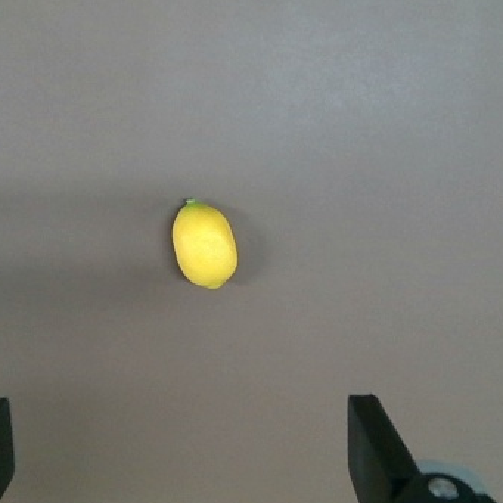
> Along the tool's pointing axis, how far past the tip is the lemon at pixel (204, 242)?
About 38.7 centimeters, forward only.
